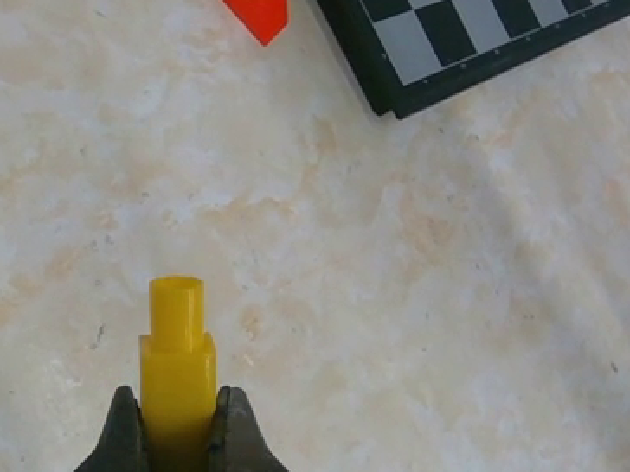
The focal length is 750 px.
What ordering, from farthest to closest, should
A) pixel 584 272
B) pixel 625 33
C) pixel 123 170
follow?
pixel 625 33 → pixel 584 272 → pixel 123 170

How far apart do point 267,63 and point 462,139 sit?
0.447 ft

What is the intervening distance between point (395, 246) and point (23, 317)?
0.201 m

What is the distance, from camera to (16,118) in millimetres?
290

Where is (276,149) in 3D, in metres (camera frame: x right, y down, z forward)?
(-0.020, -0.041, 0.370)

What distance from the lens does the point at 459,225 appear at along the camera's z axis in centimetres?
43.6

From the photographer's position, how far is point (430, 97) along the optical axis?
0.419m

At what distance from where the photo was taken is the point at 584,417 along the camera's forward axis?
45.4cm

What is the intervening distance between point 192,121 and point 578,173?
0.941 ft

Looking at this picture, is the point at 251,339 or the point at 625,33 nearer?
the point at 251,339

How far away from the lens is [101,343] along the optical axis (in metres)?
0.284

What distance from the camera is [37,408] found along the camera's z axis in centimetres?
26.0

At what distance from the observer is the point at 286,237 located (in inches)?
14.12

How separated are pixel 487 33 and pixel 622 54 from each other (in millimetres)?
183

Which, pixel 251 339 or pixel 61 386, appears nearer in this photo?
pixel 61 386

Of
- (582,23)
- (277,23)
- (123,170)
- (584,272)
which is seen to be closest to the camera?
(123,170)

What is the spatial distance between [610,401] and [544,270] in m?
0.089

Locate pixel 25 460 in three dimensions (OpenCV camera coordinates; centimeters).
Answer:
(-10.5, 8.1, 25.2)

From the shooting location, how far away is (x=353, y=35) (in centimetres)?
40.4

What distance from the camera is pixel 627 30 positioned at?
2.031 feet

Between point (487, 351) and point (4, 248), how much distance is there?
0.264 metres

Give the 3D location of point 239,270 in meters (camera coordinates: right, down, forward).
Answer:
(-0.035, 0.016, 0.336)

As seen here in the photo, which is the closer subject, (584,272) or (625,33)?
(584,272)
